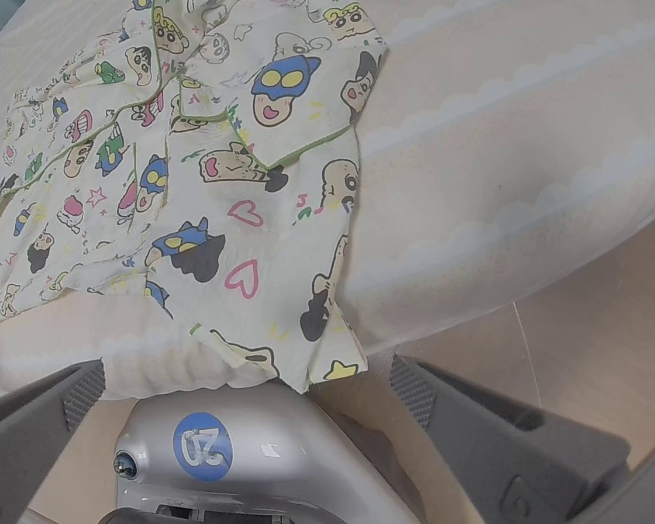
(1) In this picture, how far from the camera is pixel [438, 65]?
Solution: 0.186 m
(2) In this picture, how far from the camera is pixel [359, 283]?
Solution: 0.182 m
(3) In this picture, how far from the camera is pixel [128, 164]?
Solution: 0.224 m
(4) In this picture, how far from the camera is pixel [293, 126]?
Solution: 0.180 m
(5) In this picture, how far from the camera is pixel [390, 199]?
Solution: 0.184 m
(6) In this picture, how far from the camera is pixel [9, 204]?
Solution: 0.261 m
